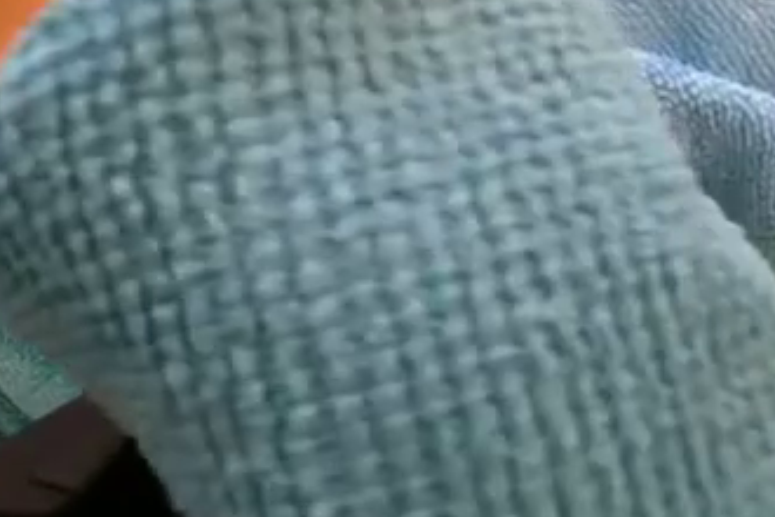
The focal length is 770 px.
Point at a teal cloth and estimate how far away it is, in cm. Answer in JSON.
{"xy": [407, 299], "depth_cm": 5.6}
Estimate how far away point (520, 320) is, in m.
0.057
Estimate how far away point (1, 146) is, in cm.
5.7
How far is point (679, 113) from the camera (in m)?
0.128
